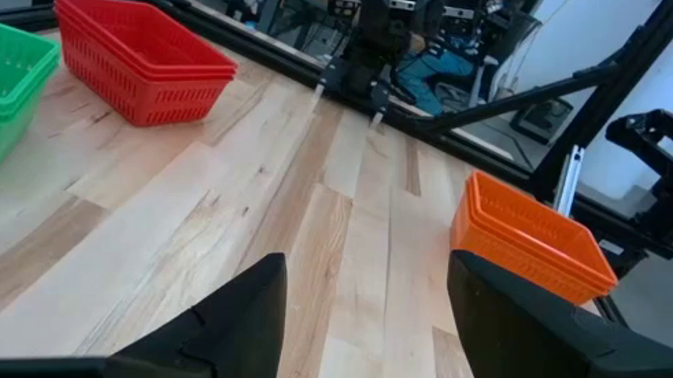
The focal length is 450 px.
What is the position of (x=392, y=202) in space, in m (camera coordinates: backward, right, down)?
(-0.530, 0.066, 0.016)

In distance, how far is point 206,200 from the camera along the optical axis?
1.240 ft

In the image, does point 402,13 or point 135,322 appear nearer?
point 135,322

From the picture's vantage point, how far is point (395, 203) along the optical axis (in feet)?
1.741

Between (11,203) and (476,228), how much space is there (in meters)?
0.389

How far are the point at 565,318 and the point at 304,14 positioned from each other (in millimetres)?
3372

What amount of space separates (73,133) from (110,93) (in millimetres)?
67

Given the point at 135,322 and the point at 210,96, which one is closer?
the point at 135,322

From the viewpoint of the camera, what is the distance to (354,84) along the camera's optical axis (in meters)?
0.753

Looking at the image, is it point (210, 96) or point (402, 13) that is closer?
point (210, 96)

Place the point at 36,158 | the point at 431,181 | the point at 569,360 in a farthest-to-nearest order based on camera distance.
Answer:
the point at 431,181 → the point at 36,158 → the point at 569,360

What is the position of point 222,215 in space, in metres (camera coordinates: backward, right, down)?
(-0.372, -0.096, 0.023)

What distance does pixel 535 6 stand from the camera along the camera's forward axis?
12.045ft

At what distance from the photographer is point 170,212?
0.346 metres

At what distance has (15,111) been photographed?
0.263 m

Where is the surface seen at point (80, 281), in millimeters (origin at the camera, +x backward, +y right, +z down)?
(-261, -154, 56)

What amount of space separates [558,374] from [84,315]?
256 millimetres

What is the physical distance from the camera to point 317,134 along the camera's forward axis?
0.598 metres

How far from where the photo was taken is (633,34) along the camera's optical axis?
69.4cm

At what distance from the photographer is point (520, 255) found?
0.443m

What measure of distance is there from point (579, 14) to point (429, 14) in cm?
377.2

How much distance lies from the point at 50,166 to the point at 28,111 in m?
0.046

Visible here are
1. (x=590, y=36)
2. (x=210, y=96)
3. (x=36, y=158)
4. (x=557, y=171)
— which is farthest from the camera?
(x=590, y=36)
